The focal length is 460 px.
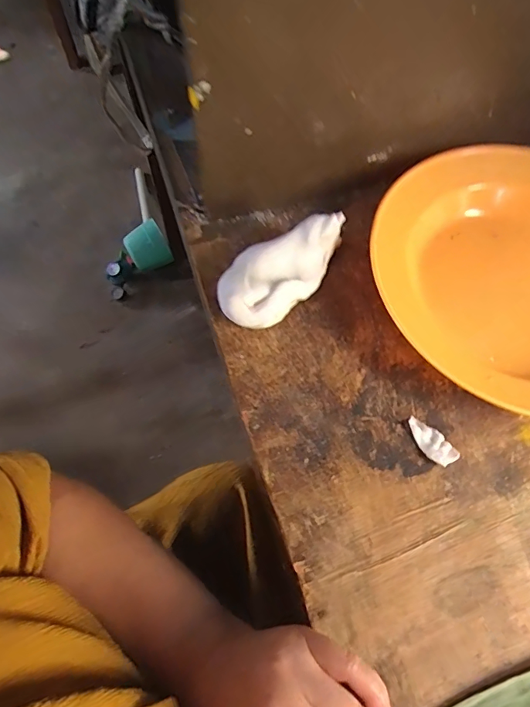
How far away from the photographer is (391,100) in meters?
0.320

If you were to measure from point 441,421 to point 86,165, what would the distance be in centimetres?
139.1

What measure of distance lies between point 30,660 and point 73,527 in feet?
0.315

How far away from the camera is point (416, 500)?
0.281 metres

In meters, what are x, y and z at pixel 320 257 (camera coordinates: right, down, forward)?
(0.039, -0.068, 0.325)

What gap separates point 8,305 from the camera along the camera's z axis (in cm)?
115.3

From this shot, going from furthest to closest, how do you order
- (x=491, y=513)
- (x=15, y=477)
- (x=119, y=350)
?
(x=119, y=350), (x=15, y=477), (x=491, y=513)

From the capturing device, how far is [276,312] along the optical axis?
0.314m

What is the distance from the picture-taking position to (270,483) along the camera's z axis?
281mm

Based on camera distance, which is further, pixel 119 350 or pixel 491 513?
pixel 119 350

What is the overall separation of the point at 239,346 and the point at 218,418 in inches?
29.50

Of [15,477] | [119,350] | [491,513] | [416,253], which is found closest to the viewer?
[491,513]

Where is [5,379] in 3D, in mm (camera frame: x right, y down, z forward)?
(-616, 61, 1092)

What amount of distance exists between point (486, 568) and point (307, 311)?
0.195 metres

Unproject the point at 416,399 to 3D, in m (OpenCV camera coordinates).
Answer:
(0.102, 0.031, 0.309)

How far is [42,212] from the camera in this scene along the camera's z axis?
133.3 centimetres

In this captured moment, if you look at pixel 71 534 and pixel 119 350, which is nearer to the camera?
pixel 71 534

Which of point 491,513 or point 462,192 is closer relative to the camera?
point 491,513

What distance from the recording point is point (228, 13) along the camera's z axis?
0.763 ft

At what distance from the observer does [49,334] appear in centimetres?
114.1

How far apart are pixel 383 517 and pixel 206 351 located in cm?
86.8

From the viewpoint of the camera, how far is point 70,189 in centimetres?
135.7

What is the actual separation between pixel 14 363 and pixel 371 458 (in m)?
1.040
